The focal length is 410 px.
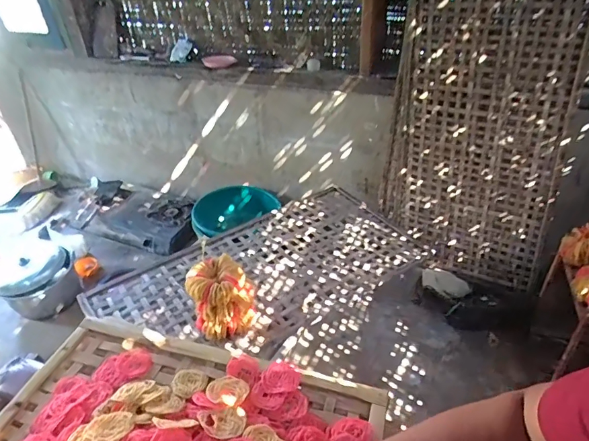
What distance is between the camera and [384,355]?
165.0 centimetres

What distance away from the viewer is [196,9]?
6.903 feet

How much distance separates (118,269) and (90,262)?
0.140 meters

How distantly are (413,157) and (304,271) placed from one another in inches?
26.26

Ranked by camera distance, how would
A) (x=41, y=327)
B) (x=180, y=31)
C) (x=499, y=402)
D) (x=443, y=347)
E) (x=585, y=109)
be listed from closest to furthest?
(x=499, y=402) < (x=585, y=109) < (x=443, y=347) < (x=41, y=327) < (x=180, y=31)

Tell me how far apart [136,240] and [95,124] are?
0.826 m

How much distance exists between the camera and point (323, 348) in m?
1.670

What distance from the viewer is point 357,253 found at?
1.647 m

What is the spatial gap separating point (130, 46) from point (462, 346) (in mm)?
2287

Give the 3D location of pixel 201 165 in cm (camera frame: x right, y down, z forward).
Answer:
(-55.2, -32.5, 242.4)

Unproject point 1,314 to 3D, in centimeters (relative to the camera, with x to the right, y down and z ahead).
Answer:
(-139.0, 44.7, 193.7)

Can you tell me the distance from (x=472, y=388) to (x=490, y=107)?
1.040 metres

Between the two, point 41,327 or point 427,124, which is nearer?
point 427,124

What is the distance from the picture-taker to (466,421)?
420mm

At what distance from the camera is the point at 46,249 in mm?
1928

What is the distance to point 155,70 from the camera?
2.136 m

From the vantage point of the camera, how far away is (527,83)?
139.1 centimetres

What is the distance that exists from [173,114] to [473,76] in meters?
1.539

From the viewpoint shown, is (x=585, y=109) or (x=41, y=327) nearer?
(x=585, y=109)

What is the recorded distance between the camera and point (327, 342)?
5.573 feet

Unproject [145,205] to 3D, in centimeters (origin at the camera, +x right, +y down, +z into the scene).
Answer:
(-86.5, -8.8, 237.6)

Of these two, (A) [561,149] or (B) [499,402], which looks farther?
(A) [561,149]

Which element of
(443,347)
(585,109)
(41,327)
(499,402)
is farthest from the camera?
(41,327)
